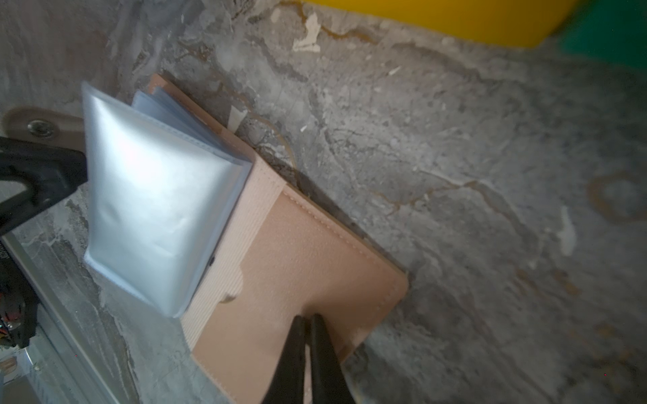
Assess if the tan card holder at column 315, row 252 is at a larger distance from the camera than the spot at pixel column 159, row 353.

No.

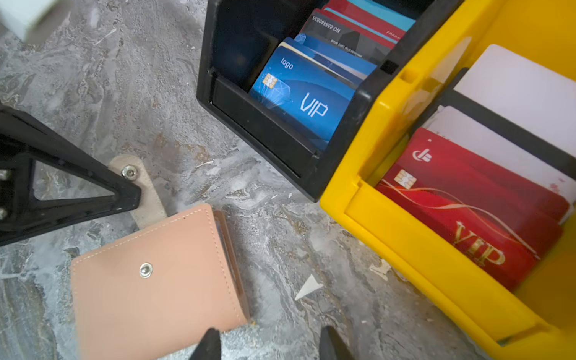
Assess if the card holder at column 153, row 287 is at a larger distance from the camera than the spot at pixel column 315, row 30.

No.

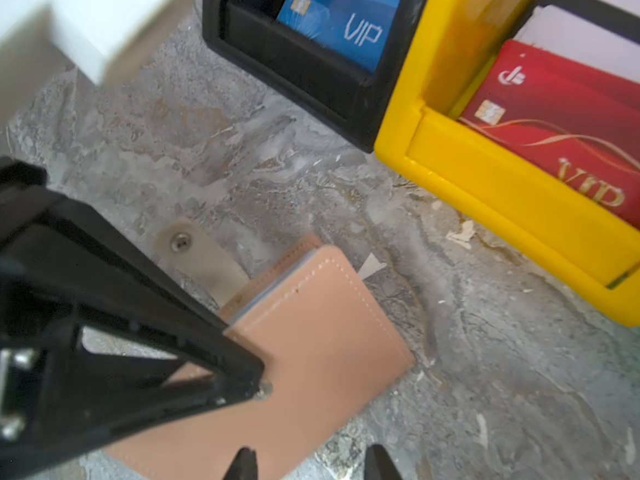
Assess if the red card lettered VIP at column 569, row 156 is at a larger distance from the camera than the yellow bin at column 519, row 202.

Yes.

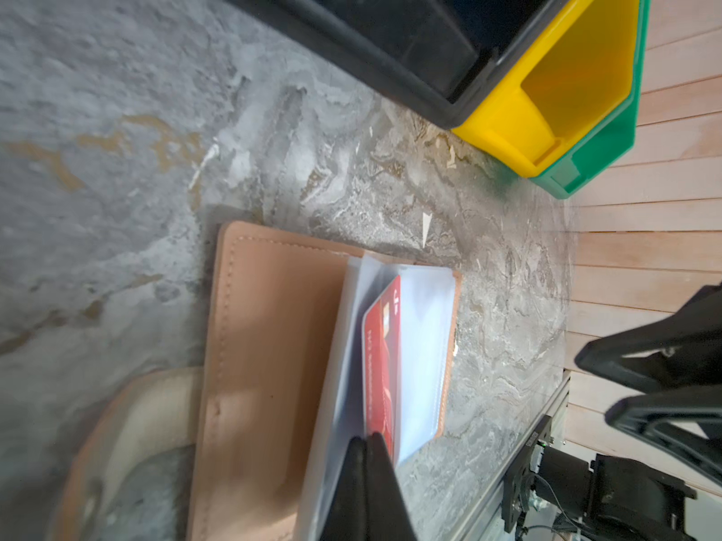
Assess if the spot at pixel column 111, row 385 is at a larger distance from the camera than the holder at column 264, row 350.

No.

